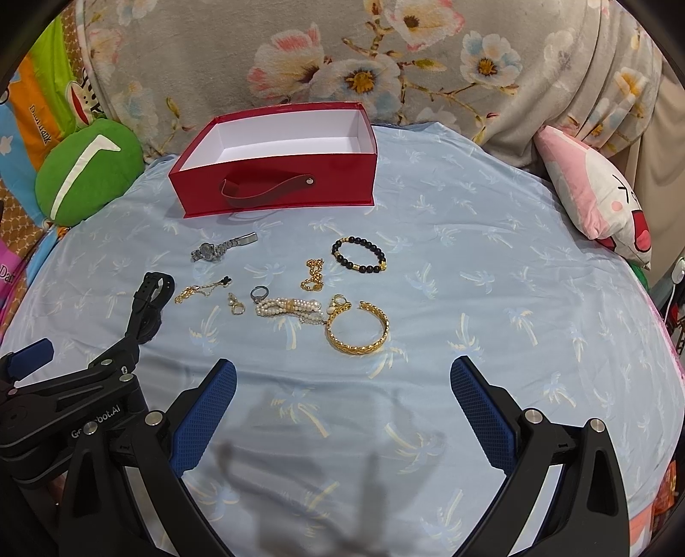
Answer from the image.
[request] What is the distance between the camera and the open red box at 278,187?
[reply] 348mm
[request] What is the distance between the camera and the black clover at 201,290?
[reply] 283mm
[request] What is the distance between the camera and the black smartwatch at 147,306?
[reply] 235mm
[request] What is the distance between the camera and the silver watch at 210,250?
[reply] 308mm
